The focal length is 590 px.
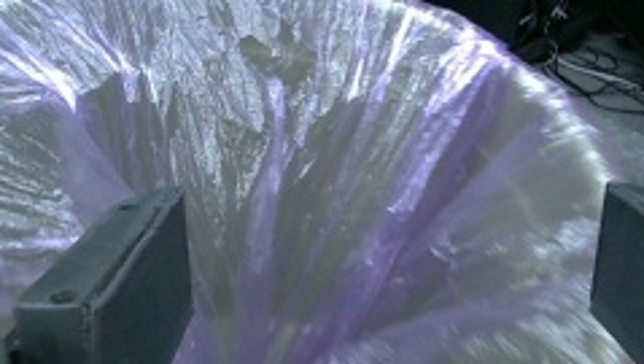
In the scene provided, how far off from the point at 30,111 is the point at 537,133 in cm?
14.5

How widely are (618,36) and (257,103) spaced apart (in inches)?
84.01

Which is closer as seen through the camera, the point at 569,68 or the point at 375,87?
the point at 375,87

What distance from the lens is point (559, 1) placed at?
177.5 centimetres

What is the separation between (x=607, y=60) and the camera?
1.900m

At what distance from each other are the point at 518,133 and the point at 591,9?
1981mm

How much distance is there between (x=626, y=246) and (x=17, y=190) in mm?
135

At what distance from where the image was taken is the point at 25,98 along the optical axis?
0.168 metres

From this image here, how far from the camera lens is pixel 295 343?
0.220 meters

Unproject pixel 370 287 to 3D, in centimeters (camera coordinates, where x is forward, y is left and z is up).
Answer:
(21.6, -1.8, -3.9)

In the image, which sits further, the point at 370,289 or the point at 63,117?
the point at 370,289

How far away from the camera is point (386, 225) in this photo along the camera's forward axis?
20.7 cm

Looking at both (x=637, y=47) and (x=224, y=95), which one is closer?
(x=224, y=95)

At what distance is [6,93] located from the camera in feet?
0.551

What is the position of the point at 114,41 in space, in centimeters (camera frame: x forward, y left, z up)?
(19.1, 6.7, 4.6)

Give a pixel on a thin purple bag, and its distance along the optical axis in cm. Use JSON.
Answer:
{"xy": [308, 200], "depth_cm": 21.4}

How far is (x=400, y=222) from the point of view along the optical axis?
20.3 cm

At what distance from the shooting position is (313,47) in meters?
0.209
